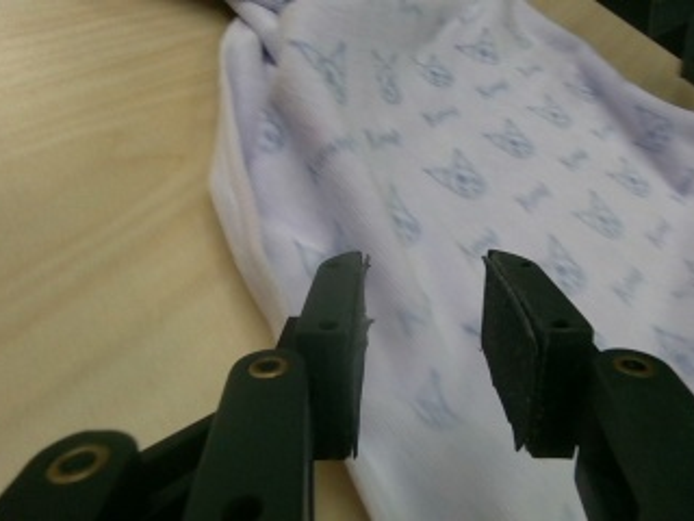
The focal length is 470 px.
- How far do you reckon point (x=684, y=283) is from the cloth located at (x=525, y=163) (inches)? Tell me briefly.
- Roughly 3.7 in in a straight line.
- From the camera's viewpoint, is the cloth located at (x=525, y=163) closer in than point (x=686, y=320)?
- No
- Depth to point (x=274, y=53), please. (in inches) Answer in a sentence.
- The camera is 8.3 in from point (x=274, y=53).
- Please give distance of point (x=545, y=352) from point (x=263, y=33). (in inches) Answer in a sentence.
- I get 7.9 in.
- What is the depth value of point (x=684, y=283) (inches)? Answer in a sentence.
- The depth is 8.4 in.
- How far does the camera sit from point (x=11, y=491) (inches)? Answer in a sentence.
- The depth is 2.1 in.
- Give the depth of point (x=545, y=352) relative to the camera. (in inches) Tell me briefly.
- Close to 2.8 in.
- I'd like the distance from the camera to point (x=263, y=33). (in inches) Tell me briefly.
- About 8.5 in from the camera.
